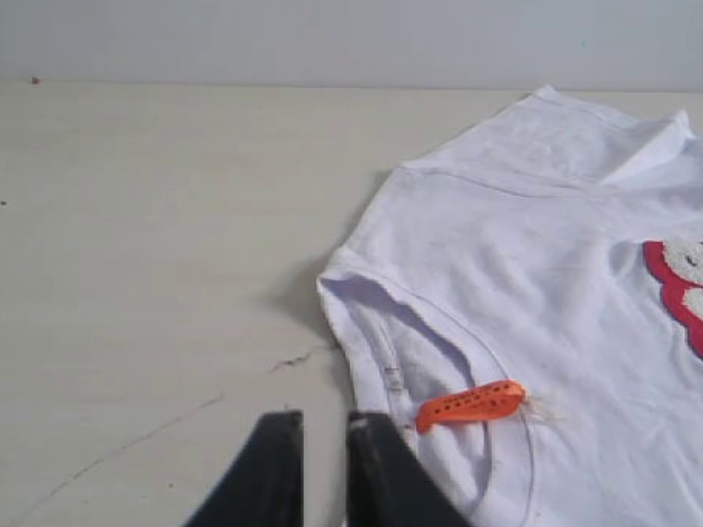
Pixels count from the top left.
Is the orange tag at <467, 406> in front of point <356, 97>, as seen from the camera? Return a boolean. true
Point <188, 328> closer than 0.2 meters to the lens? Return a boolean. false
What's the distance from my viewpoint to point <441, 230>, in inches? Looks like 19.3 inches.
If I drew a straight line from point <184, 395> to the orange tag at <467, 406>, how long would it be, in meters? Somewhere around 0.134 meters.
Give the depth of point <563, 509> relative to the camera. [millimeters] It's 319 millimeters away.
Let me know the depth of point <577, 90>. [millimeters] Its depth is about 698 millimeters.
